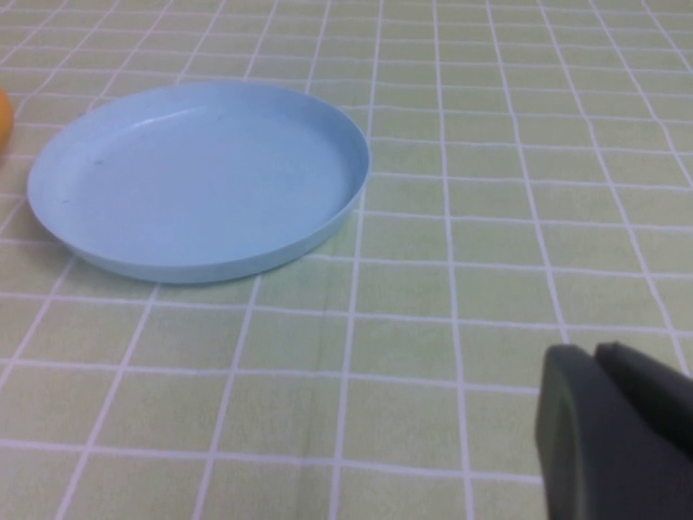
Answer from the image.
* **camera depth of pixel (49,41):** 512 mm
* **depth reading for pixel (387,269):** 328 mm
* **closest to lens, pixel (474,87) or pixel (76,392):** pixel (76,392)
* **pixel (27,289)/pixel (262,433) closer to camera:** pixel (262,433)
* **distance pixel (27,289) to pixel (49,41):** 283 mm
* **Euclidean pixel (474,87)–pixel (262,433):** 313 mm
* **distance from camera to pixel (391,429):** 260 mm
